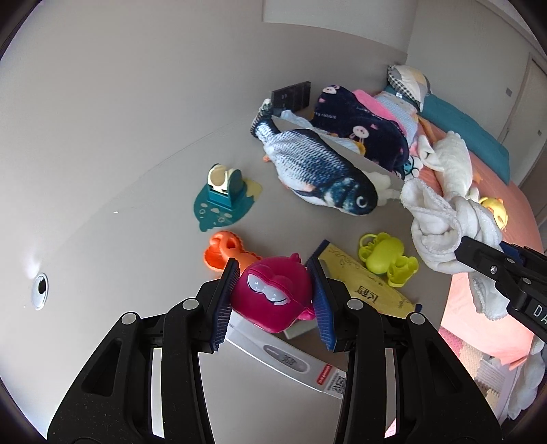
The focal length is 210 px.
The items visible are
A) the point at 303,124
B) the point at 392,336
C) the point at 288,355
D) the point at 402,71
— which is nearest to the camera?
the point at 392,336

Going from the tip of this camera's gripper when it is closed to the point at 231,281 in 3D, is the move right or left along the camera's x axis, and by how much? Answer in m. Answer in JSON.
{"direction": "left", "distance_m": 0.020}

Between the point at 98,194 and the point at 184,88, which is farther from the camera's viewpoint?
the point at 184,88

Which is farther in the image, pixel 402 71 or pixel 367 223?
pixel 402 71

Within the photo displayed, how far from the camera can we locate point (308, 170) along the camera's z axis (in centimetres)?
25.0

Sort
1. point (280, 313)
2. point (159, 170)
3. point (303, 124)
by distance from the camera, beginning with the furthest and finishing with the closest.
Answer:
point (303, 124)
point (159, 170)
point (280, 313)

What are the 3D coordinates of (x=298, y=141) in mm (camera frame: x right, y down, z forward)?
(33, -103, 274)

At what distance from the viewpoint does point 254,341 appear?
6.20 inches

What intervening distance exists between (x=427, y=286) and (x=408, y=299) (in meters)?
0.042

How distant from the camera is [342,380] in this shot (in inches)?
5.39

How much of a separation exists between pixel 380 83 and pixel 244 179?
1.469 meters

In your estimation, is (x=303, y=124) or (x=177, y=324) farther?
(x=303, y=124)

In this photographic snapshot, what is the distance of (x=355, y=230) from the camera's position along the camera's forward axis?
0.264m

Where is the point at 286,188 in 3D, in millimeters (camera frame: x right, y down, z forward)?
(17, -41, 301)

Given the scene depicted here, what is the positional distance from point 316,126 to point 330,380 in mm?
607

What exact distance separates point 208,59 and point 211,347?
387mm

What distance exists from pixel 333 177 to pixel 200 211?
173 millimetres

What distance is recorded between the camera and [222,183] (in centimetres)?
24.5

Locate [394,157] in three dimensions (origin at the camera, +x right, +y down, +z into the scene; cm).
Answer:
(30.6, -15.4, 46.5)

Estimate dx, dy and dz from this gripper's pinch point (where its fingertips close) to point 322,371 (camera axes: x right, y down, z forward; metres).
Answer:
(0.041, 0.097, 0.012)

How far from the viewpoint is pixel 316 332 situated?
185 mm

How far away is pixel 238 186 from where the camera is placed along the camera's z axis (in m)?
0.272

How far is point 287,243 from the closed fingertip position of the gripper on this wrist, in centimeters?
11.8

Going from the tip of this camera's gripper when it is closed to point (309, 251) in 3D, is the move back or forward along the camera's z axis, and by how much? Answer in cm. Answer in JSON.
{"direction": "forward", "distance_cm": 11.2}

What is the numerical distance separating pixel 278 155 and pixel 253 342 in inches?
9.03

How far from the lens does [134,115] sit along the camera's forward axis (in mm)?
236

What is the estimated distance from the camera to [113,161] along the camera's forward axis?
0.807ft
